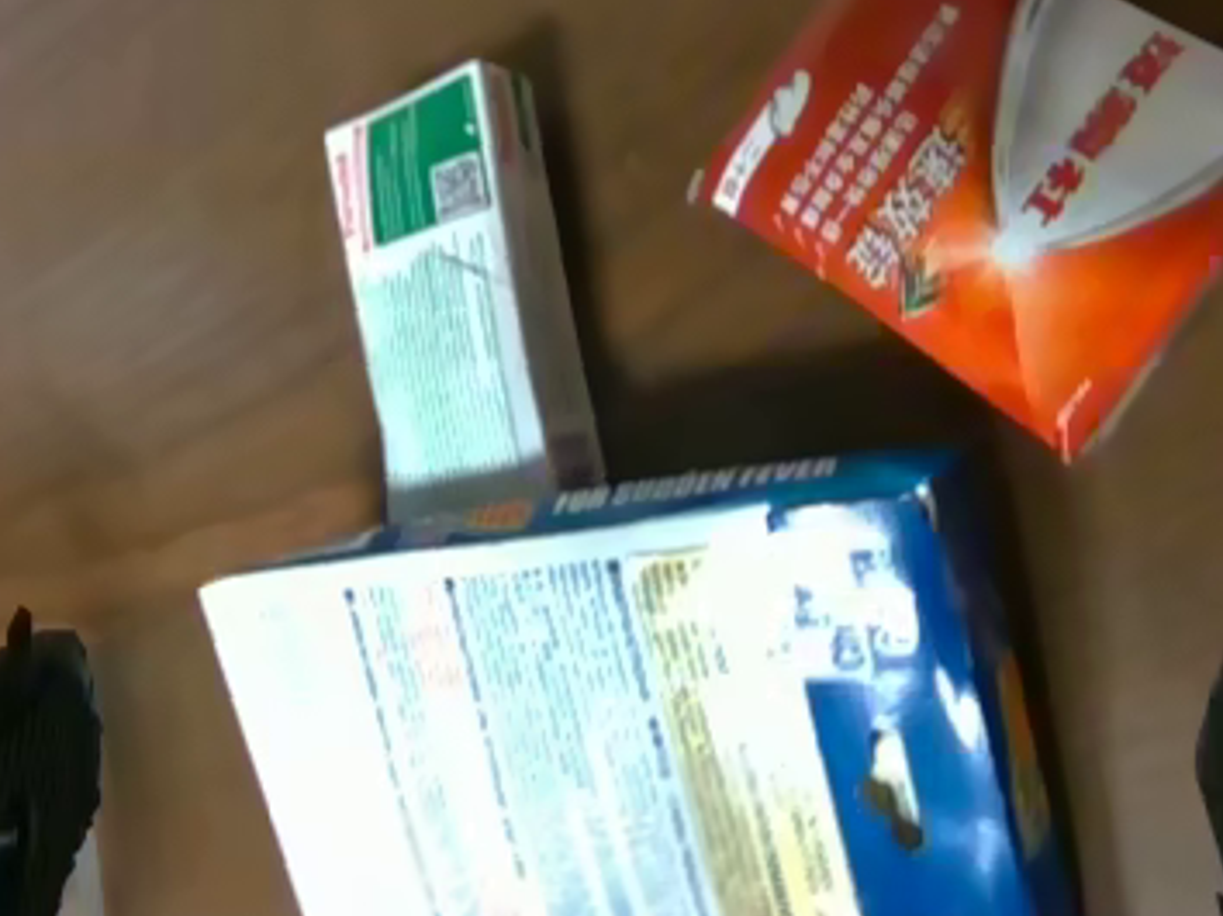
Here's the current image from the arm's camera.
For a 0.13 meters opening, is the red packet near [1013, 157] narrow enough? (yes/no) Yes.
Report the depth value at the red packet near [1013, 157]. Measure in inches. 7.4
